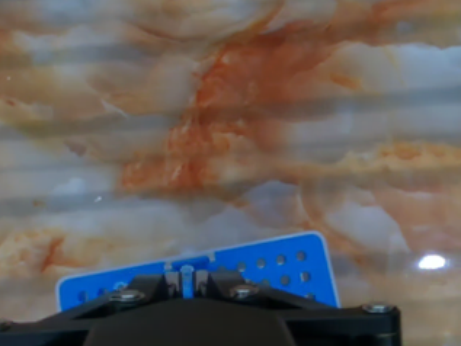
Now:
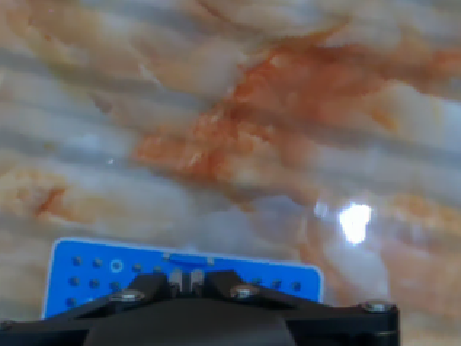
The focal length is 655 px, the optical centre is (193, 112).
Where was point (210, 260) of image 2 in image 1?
[211, 256]
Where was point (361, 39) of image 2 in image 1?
[300, 15]
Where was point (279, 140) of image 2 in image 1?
[252, 130]
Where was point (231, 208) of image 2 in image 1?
[226, 208]
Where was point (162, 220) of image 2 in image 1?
[163, 239]
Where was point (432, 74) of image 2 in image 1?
[377, 25]
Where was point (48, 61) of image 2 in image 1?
[18, 124]
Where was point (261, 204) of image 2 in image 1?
[253, 195]
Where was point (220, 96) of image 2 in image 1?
[184, 107]
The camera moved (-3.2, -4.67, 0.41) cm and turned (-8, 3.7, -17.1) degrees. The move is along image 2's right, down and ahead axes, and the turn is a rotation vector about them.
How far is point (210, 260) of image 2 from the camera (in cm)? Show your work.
Match in image 1: (211, 256)
Lens distortion: small
Without the rotation = (211, 256) rotated by (8, -3.7, 17.1) degrees = (140, 157)
Parallax in y = 157 − 260 = -103 px
Pixels from centre = 157 − 112 = 45 px
Depth = (focal length × move down − pixels from centre × move ahead) ÷ parallax = (655 × (-4.67) − 45 × 0.41) ÷ (-103) = (-3058.85 − 18.45) ÷ (-103) = -3077.3 ÷ (-103) = 29.9 cm
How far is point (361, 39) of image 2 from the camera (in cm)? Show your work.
Match in image 1: (300, 15)
Lens distortion: small
Without the rotation = (300, 15) rotated by (8, -3.7, 17.1) degrees = (298, -48)
Parallax in y = -48 − 39 = -87 px
Pixels from centre = -48 − 112 = -160 px
Depth = (focal length × move down − pixels from centre × move ahead) ÷ parallax = (655 × (-4.67) − (-160) × 0.41) ÷ (-87) = (-3058.85 − (-65.6)) ÷ (-87) = -2993.25 ÷ (-87) = 34.4 cm
